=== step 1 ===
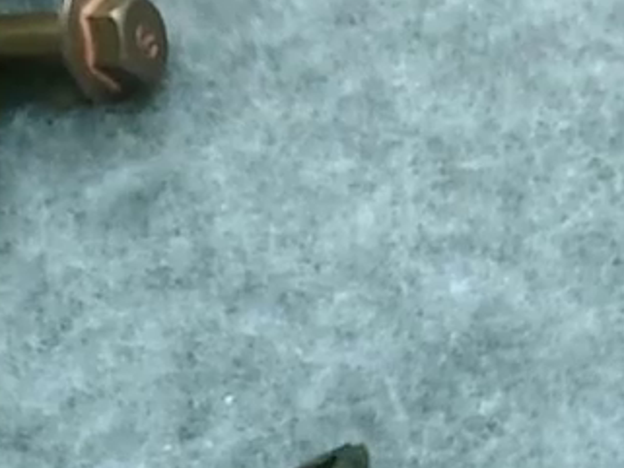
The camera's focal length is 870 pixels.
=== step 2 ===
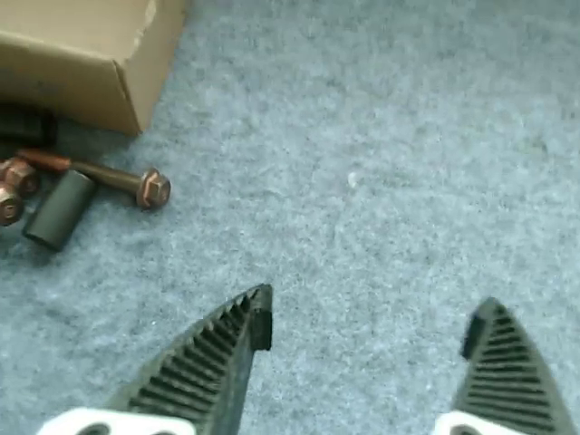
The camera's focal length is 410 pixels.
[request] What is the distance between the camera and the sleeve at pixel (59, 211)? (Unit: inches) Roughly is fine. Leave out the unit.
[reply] 7
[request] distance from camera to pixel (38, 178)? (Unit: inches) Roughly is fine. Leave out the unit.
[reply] 8
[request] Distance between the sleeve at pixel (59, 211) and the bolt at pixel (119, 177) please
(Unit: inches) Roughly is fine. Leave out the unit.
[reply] 1
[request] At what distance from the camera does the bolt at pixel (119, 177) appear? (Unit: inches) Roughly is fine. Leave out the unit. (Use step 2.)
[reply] 8
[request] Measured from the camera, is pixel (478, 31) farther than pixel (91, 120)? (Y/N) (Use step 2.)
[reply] Y
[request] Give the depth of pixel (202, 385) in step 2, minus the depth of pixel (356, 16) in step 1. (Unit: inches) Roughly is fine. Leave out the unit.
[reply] -3
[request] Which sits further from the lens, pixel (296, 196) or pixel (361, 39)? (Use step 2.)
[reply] pixel (361, 39)
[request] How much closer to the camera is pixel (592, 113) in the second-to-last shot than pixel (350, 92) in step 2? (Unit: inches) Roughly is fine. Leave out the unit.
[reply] 4
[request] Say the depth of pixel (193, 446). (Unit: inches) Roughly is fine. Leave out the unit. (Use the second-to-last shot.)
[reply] 6
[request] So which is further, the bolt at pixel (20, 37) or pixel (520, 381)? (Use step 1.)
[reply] bolt at pixel (20, 37)
